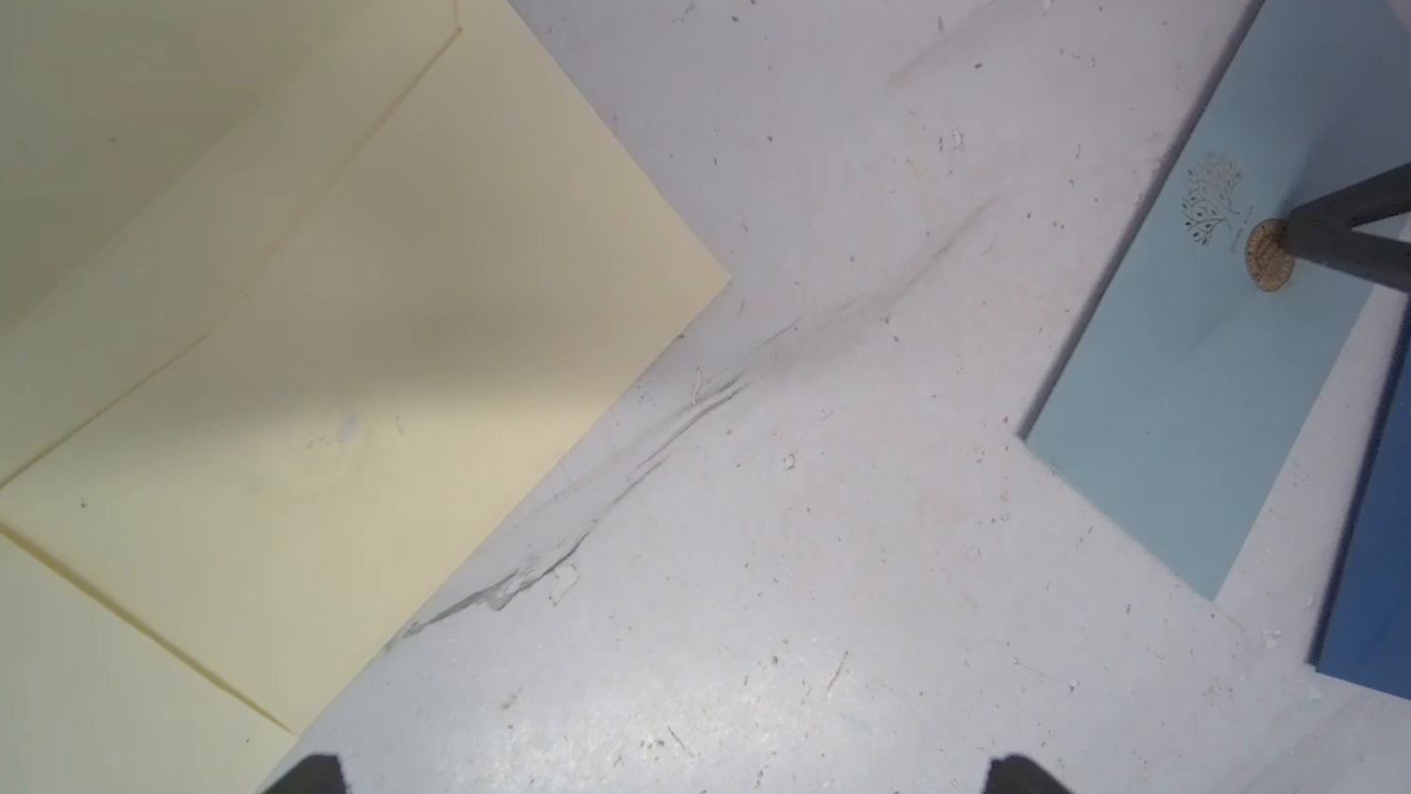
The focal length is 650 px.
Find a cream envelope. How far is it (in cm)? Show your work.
Position in the image: (365, 308)
Edge pixels: (150, 630), (593, 114)
Span in pixels = sqrt((593 - 150)**2 + (630 - 114)**2) = 680 px
Physical span ~ 17.0 cm
Distance = focal length * physical span / span in pixels = 650 * 17.0 / 680 = 16.2 cm
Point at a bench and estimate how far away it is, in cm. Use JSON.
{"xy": [764, 508], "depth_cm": 20.2}
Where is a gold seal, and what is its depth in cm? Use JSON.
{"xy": [1262, 263], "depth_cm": 24.6}
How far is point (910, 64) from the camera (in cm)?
20.3
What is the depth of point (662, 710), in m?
0.198
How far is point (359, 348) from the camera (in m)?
0.170
